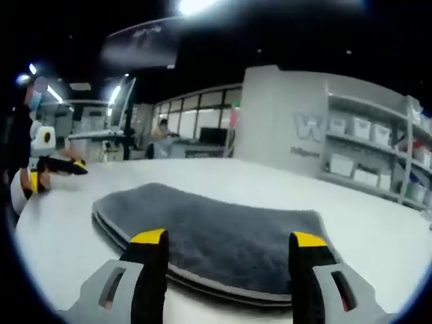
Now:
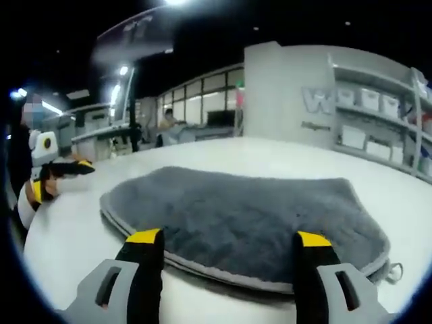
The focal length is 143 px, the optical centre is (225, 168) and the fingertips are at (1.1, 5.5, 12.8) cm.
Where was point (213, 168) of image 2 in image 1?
[197, 189]
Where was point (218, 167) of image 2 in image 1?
[202, 188]
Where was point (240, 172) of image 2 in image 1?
[220, 197]
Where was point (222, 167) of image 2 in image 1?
[205, 189]
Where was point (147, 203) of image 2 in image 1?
[136, 215]
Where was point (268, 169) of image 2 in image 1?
[247, 195]
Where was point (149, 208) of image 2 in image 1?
[138, 220]
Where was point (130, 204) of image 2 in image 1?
[121, 213]
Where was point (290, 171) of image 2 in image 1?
[269, 199]
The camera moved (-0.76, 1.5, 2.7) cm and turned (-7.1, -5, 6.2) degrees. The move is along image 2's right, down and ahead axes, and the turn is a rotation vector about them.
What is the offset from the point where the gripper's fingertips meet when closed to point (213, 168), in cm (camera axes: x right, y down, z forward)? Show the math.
Same point in image 1: (197, 189)
Lens distortion: small
Without the rotation = (197, 189) rotated by (7.1, 5, -6.2) degrees = (211, 173)
Disparity in y = 173 - 168 = 5 px, too small to triangulate
Estimated depth ≈ 35.9 cm
Right of the camera = (x - centre x) * depth / focal length = (213 - 225) * 35.9 / 143 = -3.0 cm
Down from the camera = (y - centre y) * depth / focal length = (168 - 168) * 35.9 / 143 = 0.0 cm
From the fingertips = (right, down, depth) - fingertips = (-3.0, 0.0, 35.9) - (1.1, 5.5, 12.8) = (-4.1, -5.5, 23.1) cm
If I closed now, would that point be between the fingertips? no
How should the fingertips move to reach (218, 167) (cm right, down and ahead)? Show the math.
Same point in image 1: (202, 188)
Lens distortion: small
Without the rotation = (202, 188) rotated by (7.1, 5, -6.2) degrees = (216, 172)
Disparity in y = 172 - 167 = 5 px, too small to triangulate
Estimated depth ≈ 36.9 cm
Right of the camera = (x - centre x) * depth / focal length = (218 - 225) * 36.9 / 143 = -1.8 cm
Down from the camera = (y - centre y) * depth / focal length = (167 - 168) * 36.9 / 143 = -0.3 cm
From the fingertips = (right, down, depth) - fingertips = (-1.8, -0.3, 36.9) - (1.1, 5.5, 12.8) = (-2.9, -5.8, 24.1) cm
If I closed now, would that point be between the fingertips? no
